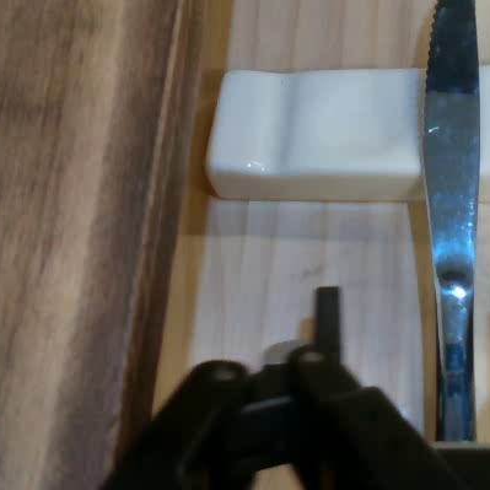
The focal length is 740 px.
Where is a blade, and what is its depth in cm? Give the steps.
Location: (451, 130)
Endpoints: (425, 186), (478, 186)
Apparent size = 478 - 425 = 53 px
Actual size ~ 1.6 cm
Distance = focal length * actual size / apparent size = 740 * 1.6 / 53 = 22.3 cm
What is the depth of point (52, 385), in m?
0.134
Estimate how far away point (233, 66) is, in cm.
28.2
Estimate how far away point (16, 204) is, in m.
0.148
